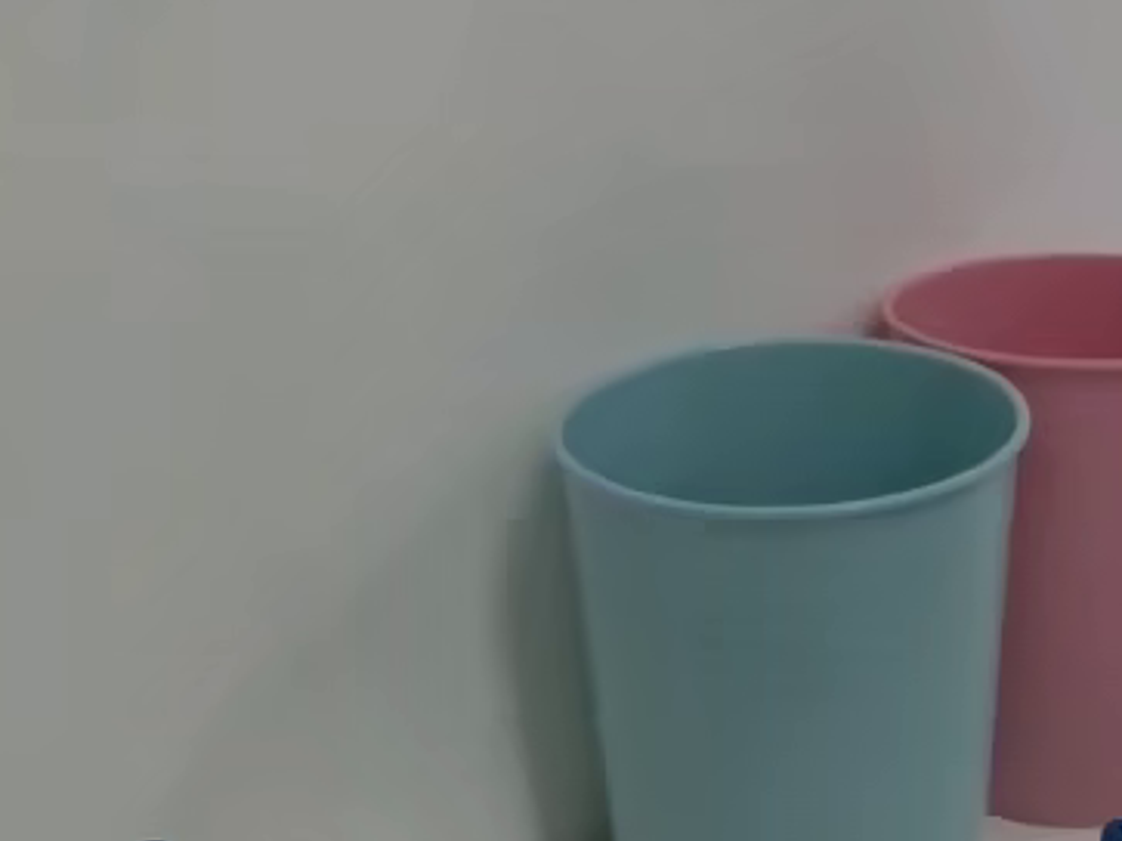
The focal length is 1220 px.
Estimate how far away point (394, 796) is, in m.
0.486
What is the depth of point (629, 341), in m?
0.485
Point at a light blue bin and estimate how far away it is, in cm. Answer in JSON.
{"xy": [792, 619], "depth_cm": 38.1}
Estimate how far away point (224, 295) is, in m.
0.388
